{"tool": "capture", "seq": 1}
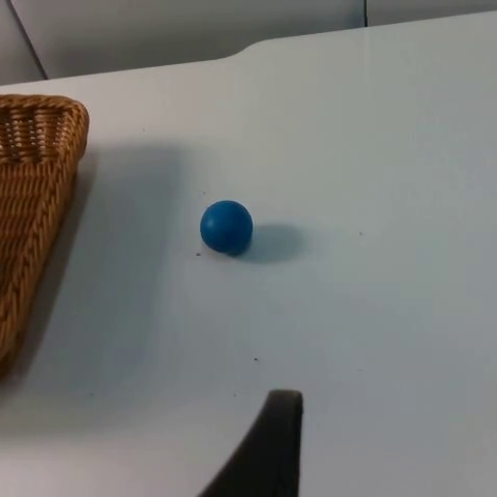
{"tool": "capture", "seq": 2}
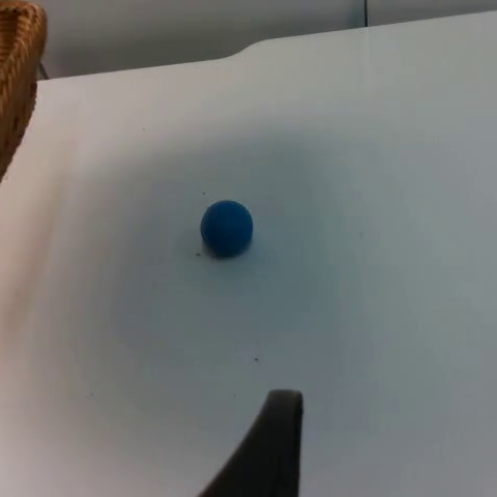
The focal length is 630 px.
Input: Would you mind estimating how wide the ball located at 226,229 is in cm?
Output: 4.0 centimeters
